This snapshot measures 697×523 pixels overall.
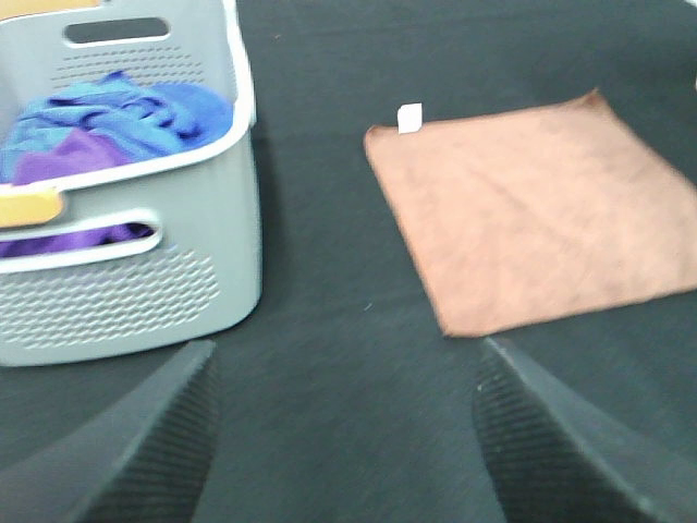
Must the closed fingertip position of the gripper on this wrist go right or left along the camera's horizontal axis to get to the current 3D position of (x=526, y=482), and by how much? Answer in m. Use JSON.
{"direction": "right", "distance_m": 0.031}

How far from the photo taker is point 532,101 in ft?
2.519

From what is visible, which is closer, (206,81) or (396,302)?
(396,302)

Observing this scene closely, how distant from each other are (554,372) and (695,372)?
116 millimetres

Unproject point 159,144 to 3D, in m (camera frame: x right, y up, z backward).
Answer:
(-0.188, 0.094, -0.543)

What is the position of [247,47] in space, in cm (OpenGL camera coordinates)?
(-16.4, 31.6, -89.7)

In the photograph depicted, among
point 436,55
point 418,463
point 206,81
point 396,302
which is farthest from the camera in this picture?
point 436,55

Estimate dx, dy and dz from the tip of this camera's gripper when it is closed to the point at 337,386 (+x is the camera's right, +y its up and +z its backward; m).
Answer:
(-0.008, -0.088, -0.312)

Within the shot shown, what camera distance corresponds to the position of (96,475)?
0.068m

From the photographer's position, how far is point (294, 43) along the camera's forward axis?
912 mm

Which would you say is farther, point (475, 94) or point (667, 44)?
point (667, 44)

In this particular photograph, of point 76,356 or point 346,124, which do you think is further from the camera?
point 346,124

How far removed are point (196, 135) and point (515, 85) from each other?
0.483m

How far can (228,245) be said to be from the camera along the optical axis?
0.406 meters

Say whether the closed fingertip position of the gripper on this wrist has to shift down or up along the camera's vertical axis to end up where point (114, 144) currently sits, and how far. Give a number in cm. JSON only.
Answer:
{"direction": "up", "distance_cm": 12.3}

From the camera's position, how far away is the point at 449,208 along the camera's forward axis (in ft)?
1.953

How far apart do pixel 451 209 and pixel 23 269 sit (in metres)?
0.408

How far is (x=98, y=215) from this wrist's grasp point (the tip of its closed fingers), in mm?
281

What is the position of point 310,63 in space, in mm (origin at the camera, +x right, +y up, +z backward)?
(-57, 277, -857)

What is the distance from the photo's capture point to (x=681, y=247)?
552 millimetres

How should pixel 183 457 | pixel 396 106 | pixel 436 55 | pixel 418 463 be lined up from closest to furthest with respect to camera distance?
pixel 183 457 < pixel 418 463 < pixel 396 106 < pixel 436 55

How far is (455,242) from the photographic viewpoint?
0.556 metres

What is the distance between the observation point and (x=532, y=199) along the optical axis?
1.991ft

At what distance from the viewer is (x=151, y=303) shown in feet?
1.356

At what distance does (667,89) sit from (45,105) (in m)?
0.818

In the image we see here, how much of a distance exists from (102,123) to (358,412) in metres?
0.380

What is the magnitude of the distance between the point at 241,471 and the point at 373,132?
0.459 m
